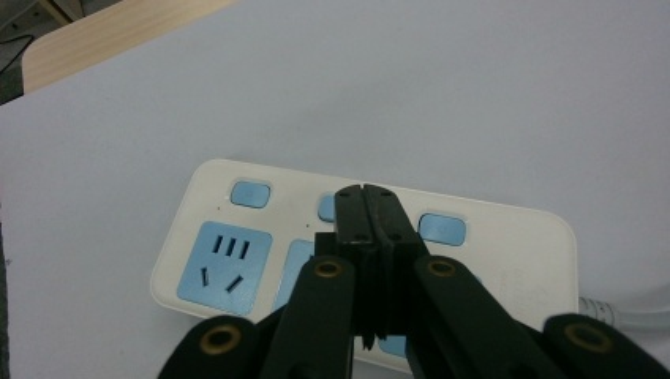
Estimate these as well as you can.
I want to know how far the strip at <220, 196> is from the camera. In cm, please.
15.6

I want to know how far the point at <424, 27> is from the camera. In cm, please.
22.3

I want to know how far the point at <125, 127> is from the camera. In cm, please.
21.9

I want to know how far the point at <318, 133> is from the camera. In cm, please.
19.9

I want to know how far the point at <32, 182> is from the camera. In cm, please.
21.1

I want to know how far the point at <340, 29> is from the camera. In cm, please.
23.1

Quick one: depth of the point at <572, 70> in cm?
19.7

Depth to the point at <460, 183>, please. In cm, please.
17.7

